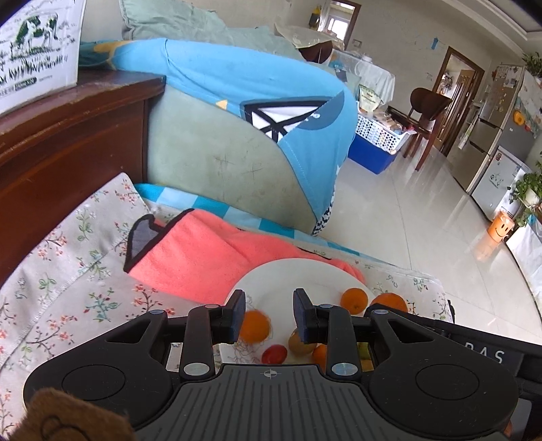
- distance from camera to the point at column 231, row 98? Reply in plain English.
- Roughly 304 mm.
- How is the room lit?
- Brightly and fairly evenly.
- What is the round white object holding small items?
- It is a white plate with small, round fruit-like items on it.
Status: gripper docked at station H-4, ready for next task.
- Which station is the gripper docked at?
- Station H-4.
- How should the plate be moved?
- Keep it level, with a gentle grip.
